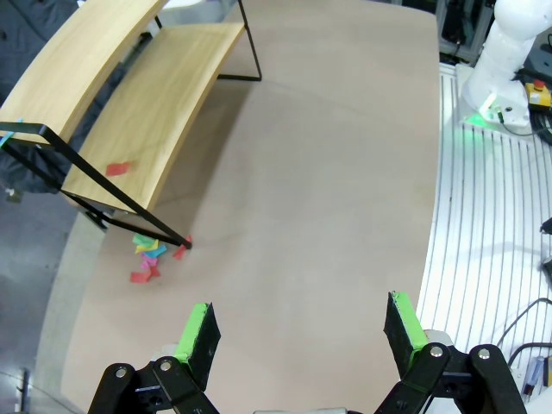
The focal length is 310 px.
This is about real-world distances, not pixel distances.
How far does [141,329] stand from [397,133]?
1.976 feet

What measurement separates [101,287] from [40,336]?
156.2cm

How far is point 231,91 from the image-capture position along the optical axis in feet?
2.193

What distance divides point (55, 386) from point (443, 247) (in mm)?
2078

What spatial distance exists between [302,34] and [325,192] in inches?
18.10

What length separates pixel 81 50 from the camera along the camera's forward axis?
0.923 feet

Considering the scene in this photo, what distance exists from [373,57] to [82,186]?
665 millimetres

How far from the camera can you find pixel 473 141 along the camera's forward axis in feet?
2.297

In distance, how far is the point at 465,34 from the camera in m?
1.574

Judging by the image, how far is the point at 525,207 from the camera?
612 millimetres

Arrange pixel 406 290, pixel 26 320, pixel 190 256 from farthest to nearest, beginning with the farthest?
pixel 26 320 > pixel 190 256 > pixel 406 290

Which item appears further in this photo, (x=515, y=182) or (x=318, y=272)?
(x=515, y=182)

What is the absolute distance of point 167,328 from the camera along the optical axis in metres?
0.491

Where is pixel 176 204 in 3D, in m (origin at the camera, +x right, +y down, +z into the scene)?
(-0.200, -0.014, 0.578)

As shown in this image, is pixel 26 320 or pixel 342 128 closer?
pixel 342 128

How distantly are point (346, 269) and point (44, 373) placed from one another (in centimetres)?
198.8

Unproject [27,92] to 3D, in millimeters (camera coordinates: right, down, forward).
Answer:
(-317, -149, 277)

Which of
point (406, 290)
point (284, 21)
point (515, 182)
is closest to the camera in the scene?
point (406, 290)

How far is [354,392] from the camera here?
1.364 feet

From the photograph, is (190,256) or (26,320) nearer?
(190,256)

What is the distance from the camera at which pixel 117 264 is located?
54.9 centimetres

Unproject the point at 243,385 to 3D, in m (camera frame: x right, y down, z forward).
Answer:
(-0.059, 0.274, 0.441)

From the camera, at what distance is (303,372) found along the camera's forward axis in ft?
1.440
